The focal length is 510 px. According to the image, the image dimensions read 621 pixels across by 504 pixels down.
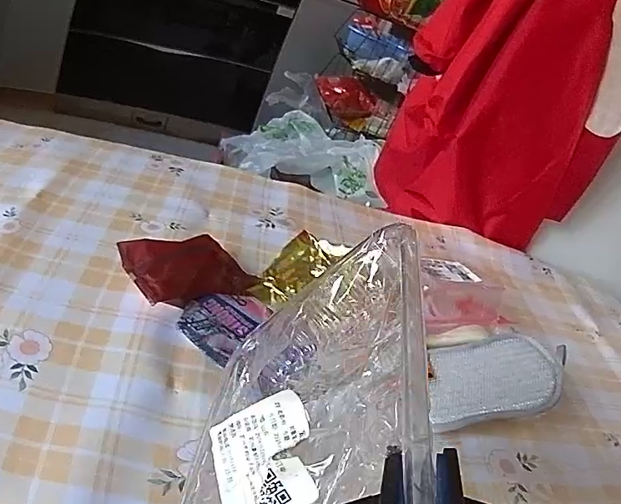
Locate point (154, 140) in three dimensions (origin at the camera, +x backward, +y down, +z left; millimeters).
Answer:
(-1985, -456, 637)

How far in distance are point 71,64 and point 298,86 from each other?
102.3 centimetres

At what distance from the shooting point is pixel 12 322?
37.3 cm

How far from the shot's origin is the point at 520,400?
412 mm

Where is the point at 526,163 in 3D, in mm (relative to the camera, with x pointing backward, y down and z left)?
(-747, -146, -330)

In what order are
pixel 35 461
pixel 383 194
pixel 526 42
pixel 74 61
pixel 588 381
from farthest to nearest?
pixel 74 61, pixel 383 194, pixel 526 42, pixel 588 381, pixel 35 461

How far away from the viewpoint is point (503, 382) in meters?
0.426

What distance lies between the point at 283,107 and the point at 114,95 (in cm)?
84.9

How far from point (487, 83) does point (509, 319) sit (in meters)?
0.348

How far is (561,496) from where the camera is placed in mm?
385

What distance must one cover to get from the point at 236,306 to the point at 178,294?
0.054 meters

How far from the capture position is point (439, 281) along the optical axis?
53.6 centimetres

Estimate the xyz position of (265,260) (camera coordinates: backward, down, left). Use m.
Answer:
(-0.572, 0.009, 0.051)

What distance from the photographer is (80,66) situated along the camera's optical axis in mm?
1889

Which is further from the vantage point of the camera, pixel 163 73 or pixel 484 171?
pixel 163 73

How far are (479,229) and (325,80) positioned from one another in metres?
0.998

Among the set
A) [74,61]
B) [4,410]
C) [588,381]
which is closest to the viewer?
[4,410]

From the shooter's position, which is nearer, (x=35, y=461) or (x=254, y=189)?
(x=35, y=461)

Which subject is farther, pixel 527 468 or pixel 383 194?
pixel 383 194

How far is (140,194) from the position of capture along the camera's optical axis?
2.009 ft

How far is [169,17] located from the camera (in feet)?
6.028

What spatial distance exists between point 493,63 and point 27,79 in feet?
6.406

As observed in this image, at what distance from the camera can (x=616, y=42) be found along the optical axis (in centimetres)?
63.4
